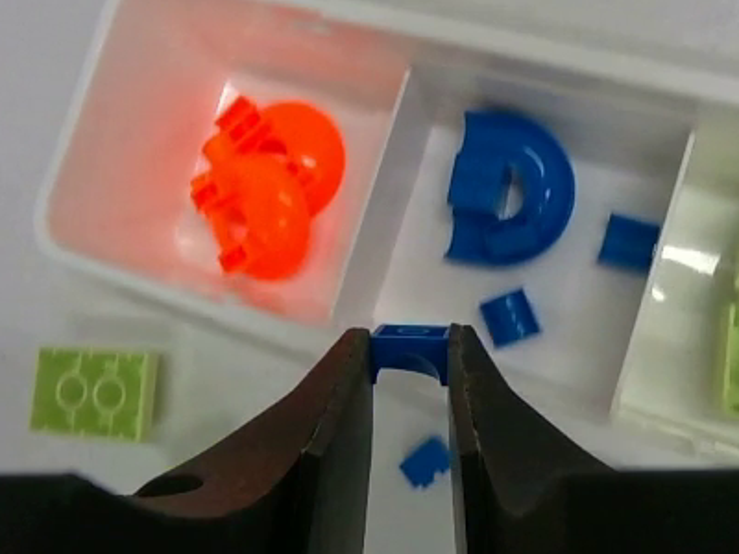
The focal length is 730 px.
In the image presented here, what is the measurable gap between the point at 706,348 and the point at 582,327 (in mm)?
38

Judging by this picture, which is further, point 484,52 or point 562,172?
point 562,172

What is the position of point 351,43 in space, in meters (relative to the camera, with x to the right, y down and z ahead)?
(-0.005, -0.072, 0.224)

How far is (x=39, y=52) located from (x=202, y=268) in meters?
0.13

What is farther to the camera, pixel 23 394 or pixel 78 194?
pixel 23 394

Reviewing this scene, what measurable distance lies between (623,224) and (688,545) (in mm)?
205

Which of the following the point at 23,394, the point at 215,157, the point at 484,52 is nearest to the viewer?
the point at 484,52

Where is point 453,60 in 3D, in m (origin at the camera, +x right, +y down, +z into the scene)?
(0.024, -0.063, 0.207)

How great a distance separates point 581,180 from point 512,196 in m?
0.02

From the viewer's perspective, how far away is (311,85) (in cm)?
27.4

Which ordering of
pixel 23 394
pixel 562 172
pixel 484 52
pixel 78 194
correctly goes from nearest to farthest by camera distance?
pixel 484 52 < pixel 562 172 < pixel 78 194 < pixel 23 394

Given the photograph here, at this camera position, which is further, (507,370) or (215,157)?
(215,157)

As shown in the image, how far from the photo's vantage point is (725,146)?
0.19 meters

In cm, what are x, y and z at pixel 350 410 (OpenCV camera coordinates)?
(-0.2, 1.9, 10.3)

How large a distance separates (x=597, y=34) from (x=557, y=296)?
0.09 m

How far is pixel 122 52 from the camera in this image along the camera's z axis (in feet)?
0.80

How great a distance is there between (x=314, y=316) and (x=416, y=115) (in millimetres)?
80

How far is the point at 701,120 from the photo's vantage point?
0.609 ft

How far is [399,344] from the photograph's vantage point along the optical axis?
0.14 m

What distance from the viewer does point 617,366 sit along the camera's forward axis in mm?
227

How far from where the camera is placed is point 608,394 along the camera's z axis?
0.748 ft

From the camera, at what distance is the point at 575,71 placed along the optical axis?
18.5 cm

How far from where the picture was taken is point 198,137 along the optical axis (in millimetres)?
286
